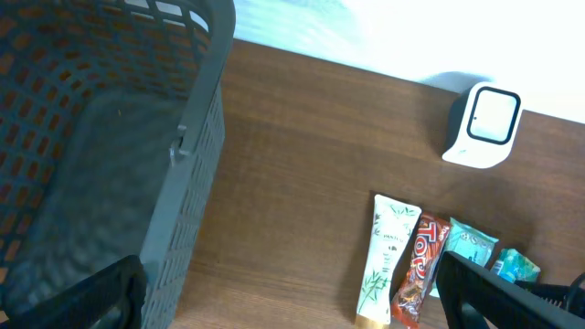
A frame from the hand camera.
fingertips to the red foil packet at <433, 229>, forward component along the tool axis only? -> Approximately 310 millimetres
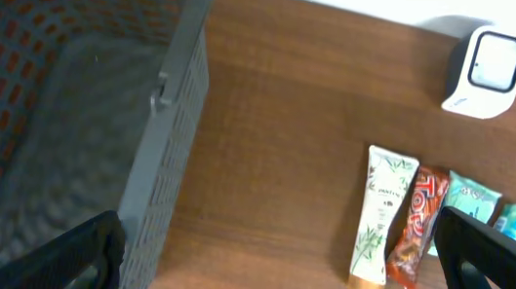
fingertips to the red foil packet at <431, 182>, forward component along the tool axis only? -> Approximately 313 millimetres
